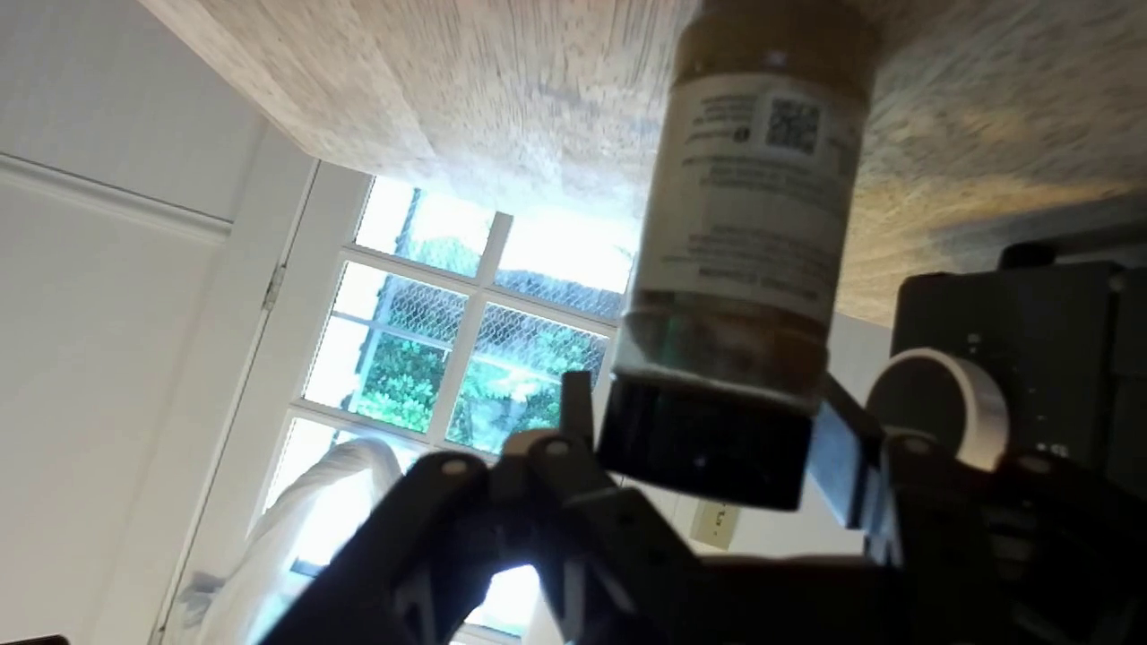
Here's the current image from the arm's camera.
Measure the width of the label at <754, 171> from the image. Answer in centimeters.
4.1 centimeters
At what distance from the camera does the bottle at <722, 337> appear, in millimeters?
126 millimeters
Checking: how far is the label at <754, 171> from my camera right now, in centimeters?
12.9 centimeters
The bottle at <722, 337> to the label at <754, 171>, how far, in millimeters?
33 millimeters
